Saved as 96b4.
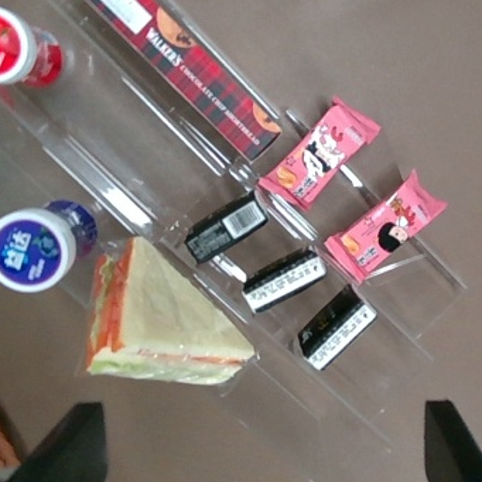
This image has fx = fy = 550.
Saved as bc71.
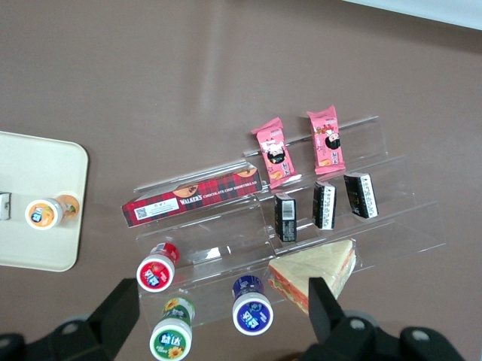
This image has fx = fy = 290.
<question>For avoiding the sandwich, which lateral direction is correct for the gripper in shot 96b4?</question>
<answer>right</answer>
